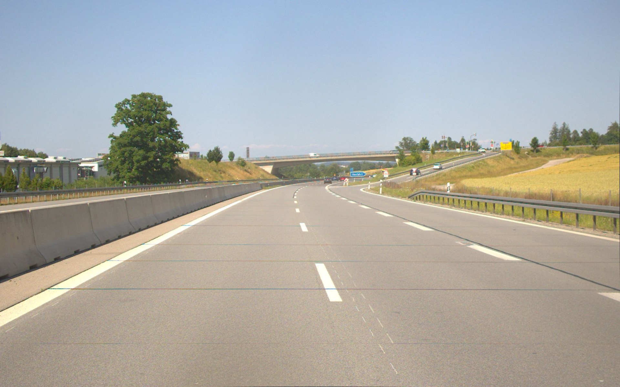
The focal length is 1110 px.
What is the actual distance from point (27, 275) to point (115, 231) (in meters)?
9.62

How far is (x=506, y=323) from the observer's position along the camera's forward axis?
1168 cm

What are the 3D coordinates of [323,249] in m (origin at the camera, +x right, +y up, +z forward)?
(0.33, -1.25, 23.16)

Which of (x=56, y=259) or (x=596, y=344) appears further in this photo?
(x=56, y=259)

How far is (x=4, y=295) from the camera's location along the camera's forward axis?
1439cm

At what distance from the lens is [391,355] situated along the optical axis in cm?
951

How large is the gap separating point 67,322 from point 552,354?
5.02 m

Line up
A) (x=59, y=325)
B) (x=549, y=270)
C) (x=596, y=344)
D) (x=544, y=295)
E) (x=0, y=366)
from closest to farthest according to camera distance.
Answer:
1. (x=0, y=366)
2. (x=596, y=344)
3. (x=59, y=325)
4. (x=544, y=295)
5. (x=549, y=270)

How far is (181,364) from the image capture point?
8.99 meters

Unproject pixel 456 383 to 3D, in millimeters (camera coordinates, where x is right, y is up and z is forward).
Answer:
(1114, -1449, 8299)

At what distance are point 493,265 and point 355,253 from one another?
359cm

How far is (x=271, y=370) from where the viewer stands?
8812 millimetres

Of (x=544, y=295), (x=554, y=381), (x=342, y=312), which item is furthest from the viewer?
(x=544, y=295)

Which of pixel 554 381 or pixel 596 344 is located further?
pixel 596 344

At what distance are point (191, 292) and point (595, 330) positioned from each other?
18.2ft

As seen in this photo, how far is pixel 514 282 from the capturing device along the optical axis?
16139 mm

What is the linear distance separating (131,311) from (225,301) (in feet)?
4.87

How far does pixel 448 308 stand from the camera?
13029 millimetres

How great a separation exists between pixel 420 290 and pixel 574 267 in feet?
16.7

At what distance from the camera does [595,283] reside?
52.8ft

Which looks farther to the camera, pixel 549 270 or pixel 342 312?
pixel 549 270

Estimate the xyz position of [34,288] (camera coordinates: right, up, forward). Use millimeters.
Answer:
(-3793, -1357, 15319)

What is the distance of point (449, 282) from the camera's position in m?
16.2
